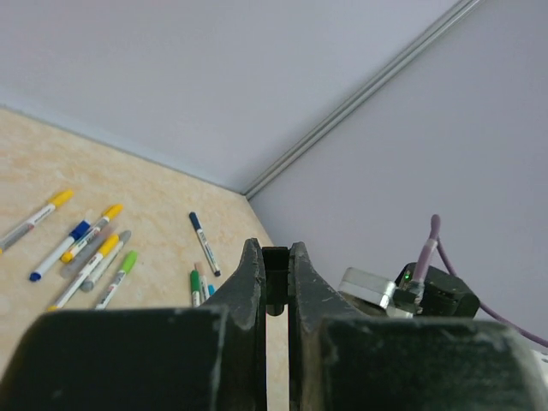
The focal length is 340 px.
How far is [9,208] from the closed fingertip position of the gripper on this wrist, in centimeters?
36.3

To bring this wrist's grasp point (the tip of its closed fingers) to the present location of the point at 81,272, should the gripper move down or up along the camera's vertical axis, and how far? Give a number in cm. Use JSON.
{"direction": "down", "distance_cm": 5.5}

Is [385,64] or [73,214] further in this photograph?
[385,64]

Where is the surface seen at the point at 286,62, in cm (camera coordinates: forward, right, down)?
(68.0, 1.6, -29.3)

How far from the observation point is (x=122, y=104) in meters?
0.57

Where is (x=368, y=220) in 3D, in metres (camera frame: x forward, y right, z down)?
(0.851, 0.229, 0.037)

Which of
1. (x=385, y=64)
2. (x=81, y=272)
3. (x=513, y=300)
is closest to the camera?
(x=81, y=272)

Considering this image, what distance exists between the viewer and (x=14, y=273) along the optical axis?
0.32 meters

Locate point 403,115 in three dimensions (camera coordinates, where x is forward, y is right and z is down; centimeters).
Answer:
(85.2, 32.0, -23.2)

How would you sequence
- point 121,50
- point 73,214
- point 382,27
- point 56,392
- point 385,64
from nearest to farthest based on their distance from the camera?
point 56,392, point 73,214, point 121,50, point 382,27, point 385,64

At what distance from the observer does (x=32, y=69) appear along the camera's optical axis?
45.5 cm

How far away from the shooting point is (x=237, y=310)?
0.07 m

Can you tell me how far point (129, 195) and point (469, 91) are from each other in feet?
2.56

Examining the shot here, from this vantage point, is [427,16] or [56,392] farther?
[427,16]

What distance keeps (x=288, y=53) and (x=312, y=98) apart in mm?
182

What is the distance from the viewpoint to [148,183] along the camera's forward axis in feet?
2.02

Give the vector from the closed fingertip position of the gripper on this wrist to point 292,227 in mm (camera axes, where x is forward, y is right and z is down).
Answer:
(796, 38, 41)

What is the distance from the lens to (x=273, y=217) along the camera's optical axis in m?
0.98

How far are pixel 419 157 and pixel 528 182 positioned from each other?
0.749 ft

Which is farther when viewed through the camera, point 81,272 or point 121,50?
point 121,50

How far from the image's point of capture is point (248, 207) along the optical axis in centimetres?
94.4

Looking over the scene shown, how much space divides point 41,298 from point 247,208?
63.1 centimetres

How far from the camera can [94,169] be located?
1.697 feet

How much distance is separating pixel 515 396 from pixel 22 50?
0.58 m

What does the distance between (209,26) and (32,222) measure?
385 mm

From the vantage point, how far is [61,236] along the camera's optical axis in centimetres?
39.0

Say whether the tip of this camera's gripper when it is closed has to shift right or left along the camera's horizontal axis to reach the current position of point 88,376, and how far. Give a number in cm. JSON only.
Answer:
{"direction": "left", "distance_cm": 1.8}
